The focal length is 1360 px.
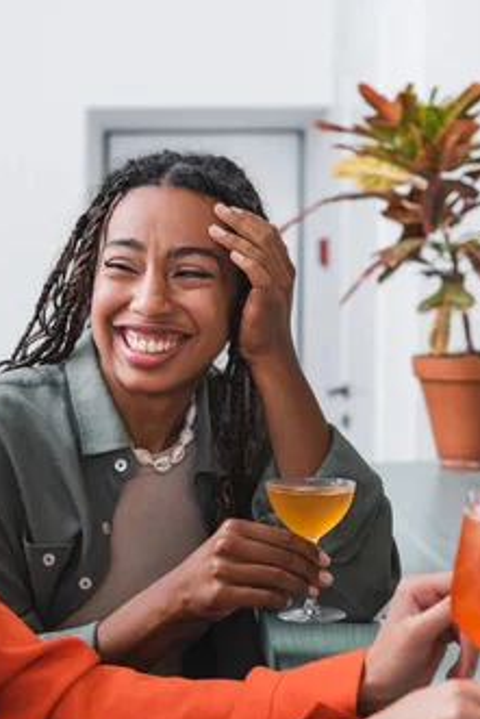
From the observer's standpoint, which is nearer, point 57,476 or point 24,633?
point 24,633

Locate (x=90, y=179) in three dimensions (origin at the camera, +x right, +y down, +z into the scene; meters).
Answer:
(-0.56, -0.67, 5.04)

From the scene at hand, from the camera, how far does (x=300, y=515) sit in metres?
1.56

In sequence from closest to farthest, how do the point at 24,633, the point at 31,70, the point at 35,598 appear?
the point at 24,633
the point at 35,598
the point at 31,70

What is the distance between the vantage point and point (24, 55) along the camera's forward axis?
16.3 feet

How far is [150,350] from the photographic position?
66.9 inches

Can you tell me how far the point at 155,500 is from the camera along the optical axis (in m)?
1.74

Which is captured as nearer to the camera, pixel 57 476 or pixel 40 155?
pixel 57 476

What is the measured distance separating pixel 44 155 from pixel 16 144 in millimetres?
110

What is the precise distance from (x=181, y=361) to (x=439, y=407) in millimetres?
1077

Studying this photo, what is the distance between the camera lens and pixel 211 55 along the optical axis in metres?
5.00

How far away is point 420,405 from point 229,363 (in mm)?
1425

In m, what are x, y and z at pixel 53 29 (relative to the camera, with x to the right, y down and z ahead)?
(-0.68, -1.20, 4.96)

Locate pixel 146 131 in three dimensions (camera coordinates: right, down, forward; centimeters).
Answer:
(-36, -88, 526)

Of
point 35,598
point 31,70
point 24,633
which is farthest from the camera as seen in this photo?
point 31,70

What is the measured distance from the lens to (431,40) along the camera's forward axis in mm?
3230

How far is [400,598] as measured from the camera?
47.5 inches

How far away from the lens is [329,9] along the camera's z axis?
500 centimetres

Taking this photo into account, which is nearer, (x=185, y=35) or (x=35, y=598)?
(x=35, y=598)

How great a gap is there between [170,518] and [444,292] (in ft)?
3.66

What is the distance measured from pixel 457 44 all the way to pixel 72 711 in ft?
7.76

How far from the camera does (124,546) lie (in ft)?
5.58

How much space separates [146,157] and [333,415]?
3564 millimetres
